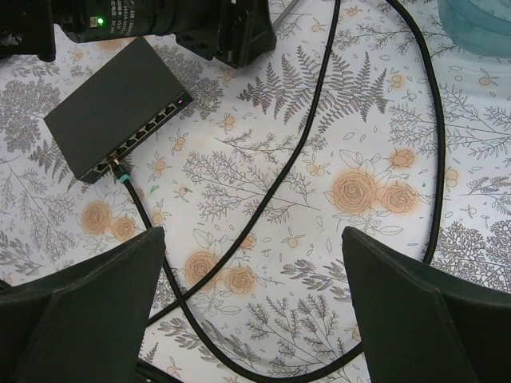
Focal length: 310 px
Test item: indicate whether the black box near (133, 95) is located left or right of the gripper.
left
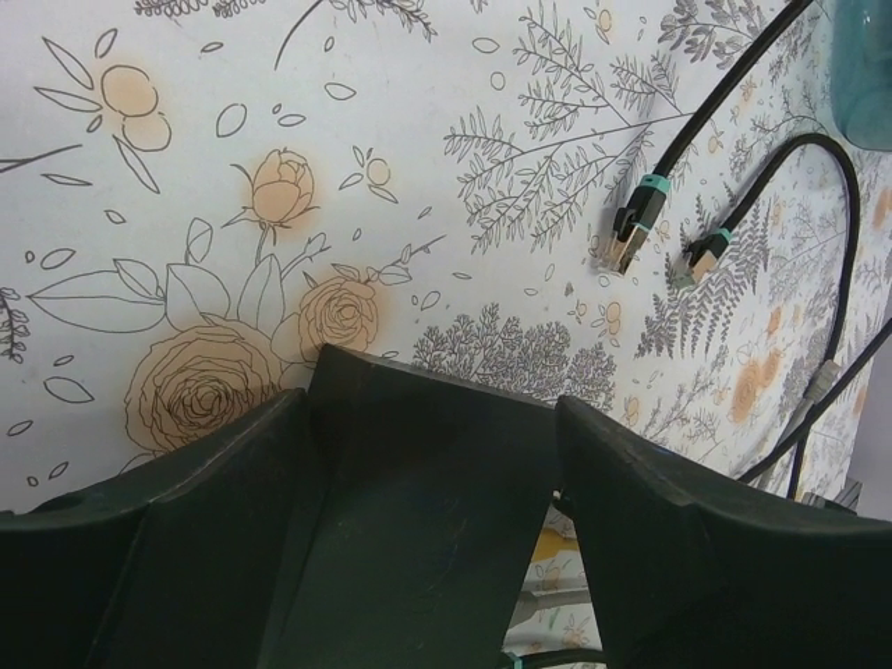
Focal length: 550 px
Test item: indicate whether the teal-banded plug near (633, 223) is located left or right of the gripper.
right
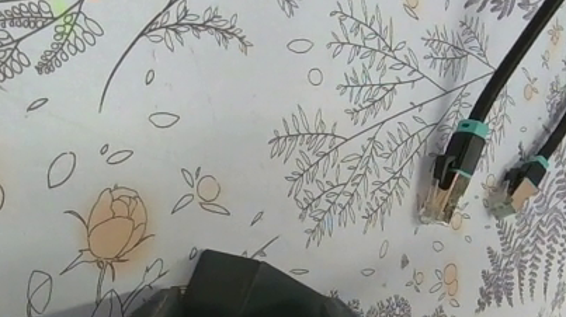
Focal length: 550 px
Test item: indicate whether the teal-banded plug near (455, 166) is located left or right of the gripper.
right
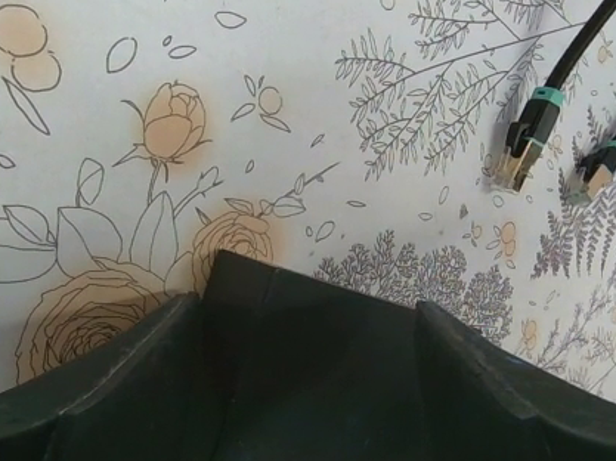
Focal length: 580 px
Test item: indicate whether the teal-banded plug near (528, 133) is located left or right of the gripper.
right
